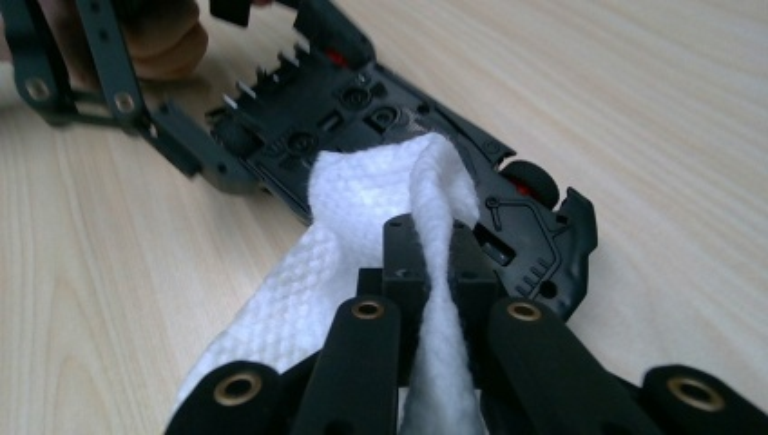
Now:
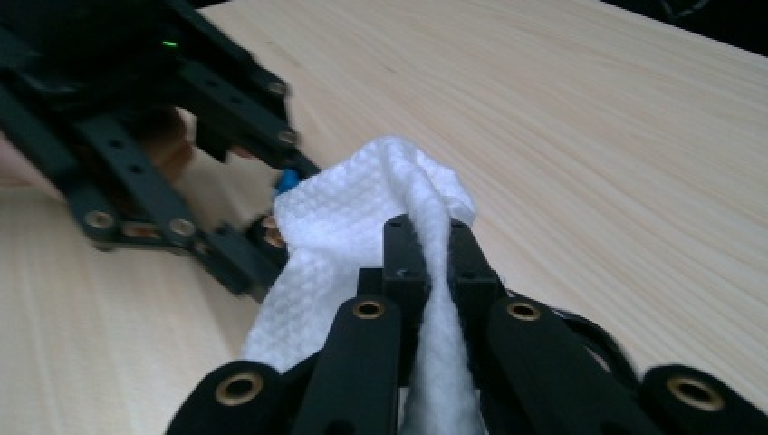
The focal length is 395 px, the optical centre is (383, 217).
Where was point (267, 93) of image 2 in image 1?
moved
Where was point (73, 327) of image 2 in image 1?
[99, 190]
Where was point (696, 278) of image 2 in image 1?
[723, 108]
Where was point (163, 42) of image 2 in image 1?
out of view
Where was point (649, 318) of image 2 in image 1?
[657, 150]
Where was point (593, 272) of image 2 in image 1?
[598, 112]
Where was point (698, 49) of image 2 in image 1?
out of view
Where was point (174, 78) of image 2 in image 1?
out of view
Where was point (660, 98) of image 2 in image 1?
out of view
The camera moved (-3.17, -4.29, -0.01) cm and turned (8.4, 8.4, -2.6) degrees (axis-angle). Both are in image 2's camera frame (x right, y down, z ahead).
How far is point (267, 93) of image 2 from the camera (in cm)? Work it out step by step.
Same point in image 1: it moved, so can't triangulate
Depth ≈ 15.9 cm
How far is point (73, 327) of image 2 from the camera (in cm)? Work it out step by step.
Same point in image 1: (99, 190)
Lens distortion: small
Without the rotation = (99, 190) rotated by (-8.4, -8.4, 2.6) degrees = (1, 232)
Disparity in y = 232 - 327 = -95 px
Pixels from centre = 232 - 217 = 15 px
Depth = (focal length × move down - pixels from centre × move ahead) / disparity = (395 × (-4.29) - 15 × (-0.01)) / (-95) = (-1694.55 - (-0.15)) / (-95) = -1694.4 / (-95) = 17.8 cm
